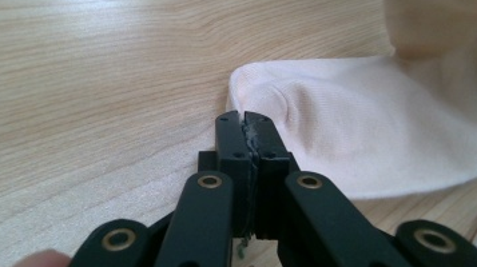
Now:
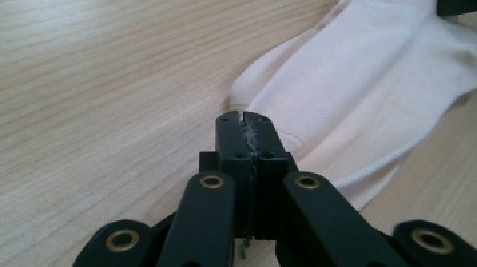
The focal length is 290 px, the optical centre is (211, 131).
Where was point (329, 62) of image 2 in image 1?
out of view
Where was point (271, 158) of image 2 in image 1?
on the gripper
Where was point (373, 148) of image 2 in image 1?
out of view
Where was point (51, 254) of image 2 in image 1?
out of view
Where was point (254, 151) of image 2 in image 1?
on the gripper
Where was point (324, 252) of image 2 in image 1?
on the gripper
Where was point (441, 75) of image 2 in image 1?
out of view
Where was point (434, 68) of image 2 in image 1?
out of view
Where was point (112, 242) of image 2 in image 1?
on the gripper
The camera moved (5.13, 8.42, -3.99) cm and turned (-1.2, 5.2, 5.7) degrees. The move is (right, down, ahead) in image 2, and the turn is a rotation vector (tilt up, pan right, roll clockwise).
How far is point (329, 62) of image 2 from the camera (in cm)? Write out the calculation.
Same point in image 1: out of view, so can't triangulate
Depth ≈ 14.5 cm
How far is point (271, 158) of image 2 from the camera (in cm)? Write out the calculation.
Same point in image 1: it moves with the camera, so can't triangulate
Depth ≈ 7.8 cm
